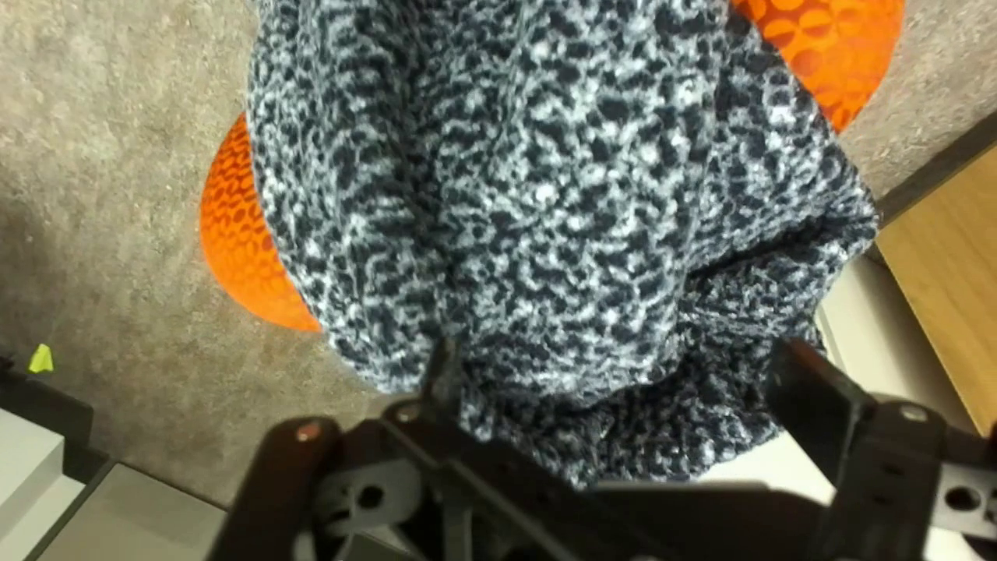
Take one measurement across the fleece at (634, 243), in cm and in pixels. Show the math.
True span ~ 32.1 cm
Endpoints: (276, 243), (873, 243)
Span in pixels = 873 - 276 = 597 px
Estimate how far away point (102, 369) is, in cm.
232.6
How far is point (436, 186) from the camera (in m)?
0.26
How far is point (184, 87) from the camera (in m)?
1.42
